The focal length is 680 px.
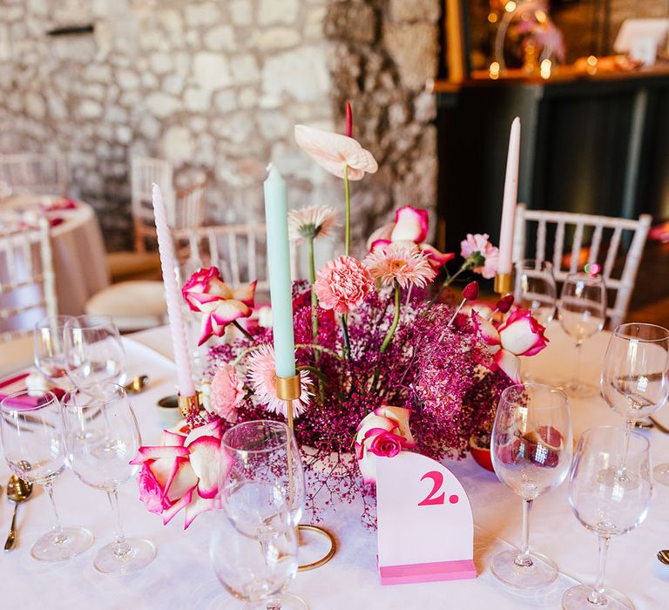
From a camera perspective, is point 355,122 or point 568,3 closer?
point 355,122

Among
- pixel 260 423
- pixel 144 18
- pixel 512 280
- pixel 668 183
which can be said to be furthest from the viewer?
pixel 668 183

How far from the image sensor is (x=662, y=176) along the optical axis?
5145 millimetres

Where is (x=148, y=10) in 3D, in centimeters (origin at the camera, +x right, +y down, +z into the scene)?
(-107, -169, 389)

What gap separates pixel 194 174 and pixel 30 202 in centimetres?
91

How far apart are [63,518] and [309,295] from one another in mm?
495

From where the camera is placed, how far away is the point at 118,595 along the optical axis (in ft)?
2.78

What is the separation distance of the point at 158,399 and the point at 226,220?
8.71ft

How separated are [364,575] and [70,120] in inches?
184

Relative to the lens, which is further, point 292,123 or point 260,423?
point 292,123

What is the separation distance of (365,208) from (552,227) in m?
1.52

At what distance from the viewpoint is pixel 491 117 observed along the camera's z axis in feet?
12.5

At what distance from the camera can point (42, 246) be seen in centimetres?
230

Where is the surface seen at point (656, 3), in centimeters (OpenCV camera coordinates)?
(261, -244, 550)

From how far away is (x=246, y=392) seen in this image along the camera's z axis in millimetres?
890

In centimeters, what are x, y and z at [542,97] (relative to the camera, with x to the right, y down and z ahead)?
(114, -114, 372)

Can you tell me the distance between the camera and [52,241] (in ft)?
9.05

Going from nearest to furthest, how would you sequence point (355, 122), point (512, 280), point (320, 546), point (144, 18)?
1. point (320, 546)
2. point (512, 280)
3. point (355, 122)
4. point (144, 18)

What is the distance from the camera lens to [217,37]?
3.56 m

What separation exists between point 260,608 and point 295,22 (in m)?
2.92

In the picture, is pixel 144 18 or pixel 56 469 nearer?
pixel 56 469

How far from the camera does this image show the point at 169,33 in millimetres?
3814

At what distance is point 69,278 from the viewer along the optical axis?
2.84 meters
